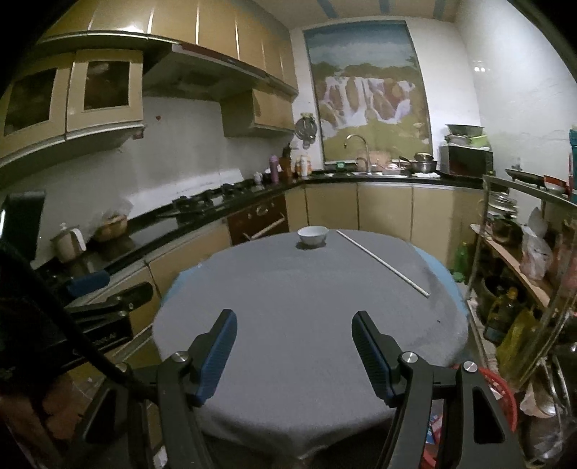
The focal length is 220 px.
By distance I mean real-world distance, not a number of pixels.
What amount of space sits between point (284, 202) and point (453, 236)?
4.364ft

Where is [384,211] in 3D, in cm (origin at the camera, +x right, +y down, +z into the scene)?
(71.3, -31.9, 156.9)

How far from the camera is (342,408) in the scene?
10.49 inches

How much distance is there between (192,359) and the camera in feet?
0.254

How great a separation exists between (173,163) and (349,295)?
4.423 feet

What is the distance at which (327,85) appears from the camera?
179.3 cm

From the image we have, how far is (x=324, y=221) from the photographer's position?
1807 mm

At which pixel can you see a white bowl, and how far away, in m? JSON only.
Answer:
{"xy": [313, 235], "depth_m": 0.807}

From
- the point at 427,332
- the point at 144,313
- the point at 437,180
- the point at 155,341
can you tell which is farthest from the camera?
the point at 437,180

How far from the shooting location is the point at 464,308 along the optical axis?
385mm

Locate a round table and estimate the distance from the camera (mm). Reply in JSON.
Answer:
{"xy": [307, 307], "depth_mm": 517}

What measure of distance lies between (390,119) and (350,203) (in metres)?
1.058

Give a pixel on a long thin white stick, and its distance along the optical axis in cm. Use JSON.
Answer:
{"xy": [382, 262], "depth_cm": 65.9}

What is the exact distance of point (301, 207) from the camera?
176.9 centimetres

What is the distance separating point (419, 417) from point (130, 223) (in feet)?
4.488

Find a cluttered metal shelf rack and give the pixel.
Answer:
(523, 253)

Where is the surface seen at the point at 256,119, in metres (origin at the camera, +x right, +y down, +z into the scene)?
(-0.261, -1.035, 1.480)

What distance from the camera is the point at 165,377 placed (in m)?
0.065

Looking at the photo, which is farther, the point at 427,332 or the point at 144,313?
the point at 144,313

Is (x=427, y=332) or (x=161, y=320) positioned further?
(x=161, y=320)

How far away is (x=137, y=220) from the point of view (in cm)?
105.1
